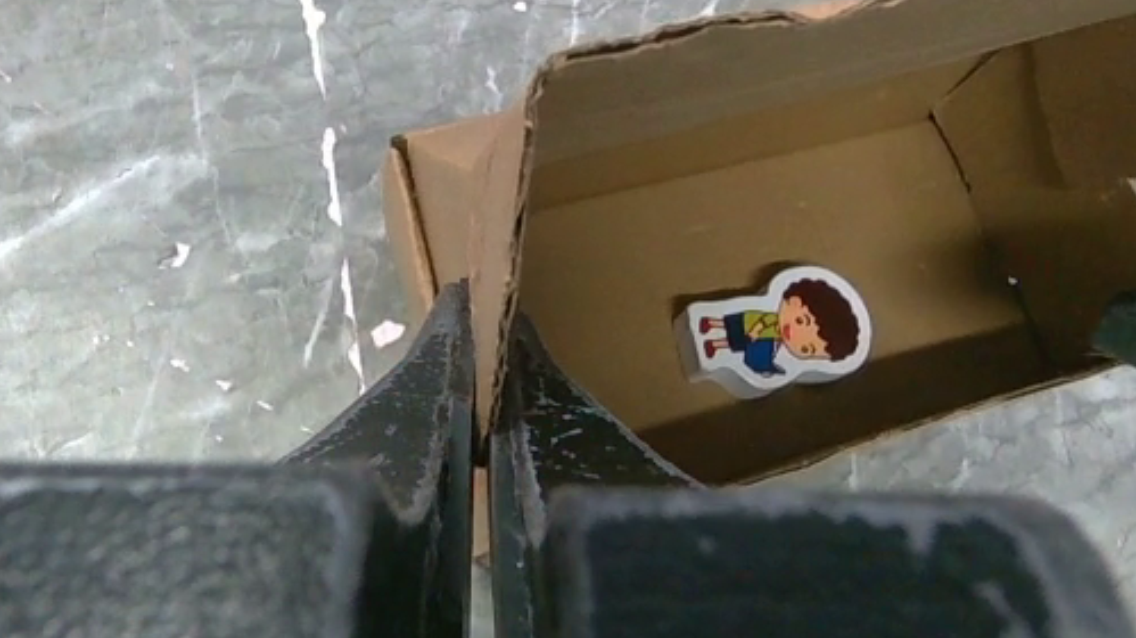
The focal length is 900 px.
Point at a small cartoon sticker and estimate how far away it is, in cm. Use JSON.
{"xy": [804, 331], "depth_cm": 24.1}
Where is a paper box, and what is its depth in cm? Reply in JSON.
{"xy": [932, 142], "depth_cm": 28.6}
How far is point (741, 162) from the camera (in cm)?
26.9
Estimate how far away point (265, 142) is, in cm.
25.3
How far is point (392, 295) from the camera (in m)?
0.244
